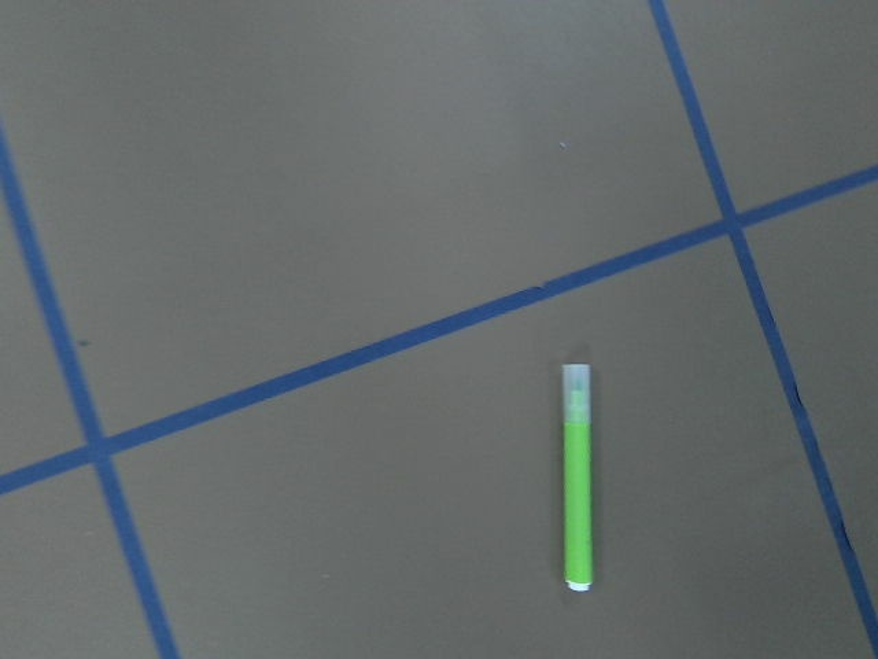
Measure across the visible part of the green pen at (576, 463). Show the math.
Actual size ≈ 13.5 cm
Endpoints: (576, 364), (578, 590)
Size in the image = √((578 − 576)² + (590 − 364)²) = 226 px
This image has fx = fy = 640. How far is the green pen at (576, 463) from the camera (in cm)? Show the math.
Depth = focal length × actual size ÷ size in the image = 640 × 13.5 ÷ 226 = 38.2 cm
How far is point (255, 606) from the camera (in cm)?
36.4
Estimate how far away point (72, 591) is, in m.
0.351
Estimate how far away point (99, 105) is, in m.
0.362
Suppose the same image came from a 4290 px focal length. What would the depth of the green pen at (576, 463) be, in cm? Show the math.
Depth = focal length × actual size ÷ size in the image = 4290 × 13.5 ÷ 226 = 256.3 cm
